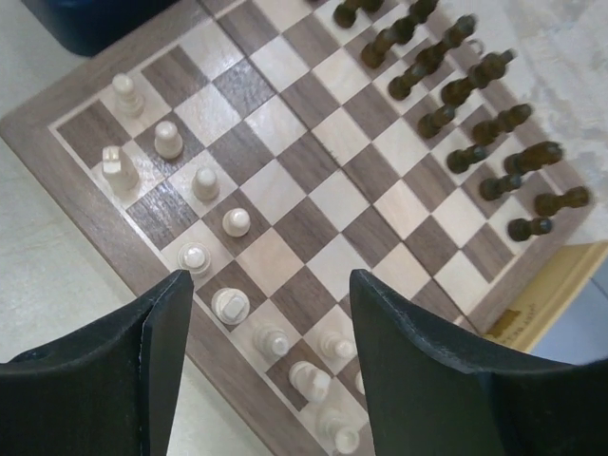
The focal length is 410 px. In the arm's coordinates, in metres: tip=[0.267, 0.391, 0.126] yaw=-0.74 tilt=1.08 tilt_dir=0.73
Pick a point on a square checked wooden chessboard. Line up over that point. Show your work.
Square checked wooden chessboard: at (248, 71)
Where the gripper would land: (242, 288)
Error right in the picture ≈ 0.000 m
Error up in the picture ≈ 0.134 m
Picture right, in the arm's axes = (cos(yaw), sin(yaw)) = (cos(-0.74), sin(-0.74)) = (0.738, -0.674)
Picture up, in the arm's axes = (-sin(yaw), cos(yaw)) = (0.674, 0.738)
Move = error right × picture right + error up × picture up = 0.000 × (0.738, -0.674) + 0.134 × (0.674, 0.738) = (0.090, 0.099) m
New position = tip + move = (0.267, 0.391) + (0.090, 0.099) = (0.357, 0.490) m
Length of the move = √(0.090² + 0.099²) = 0.134 m
Already lined up (within 0.02 m)? 0.134 ≥ 0.02, so no
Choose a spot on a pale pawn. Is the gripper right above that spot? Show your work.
Pale pawn: at (128, 97)
Where the gripper would land: (242, 288)
Error right in the picture ≈ -0.067 m
Error up in the picture ≈ 0.101 m
Picture right, in the arm's axes = (cos(yaw), sin(yaw)) = (cos(-0.74), sin(-0.74)) = (0.738, -0.674)
Picture up, in the arm's axes = (-sin(yaw), cos(yaw)) = (0.674, 0.738)
Move = error right × picture right + error up × picture up = -0.067 × (0.738, -0.674) + 0.101 × (0.674, 0.738) = (0.019, 0.120) m
New position = tip + move = (0.267, 0.391) + (0.019, 0.120) = (0.286, 0.511) m
Length of the move = √(0.019² + 0.120²) = 0.121 m
Lined up (within 0.02 m)? 0.121 ≥ 0.02, so no
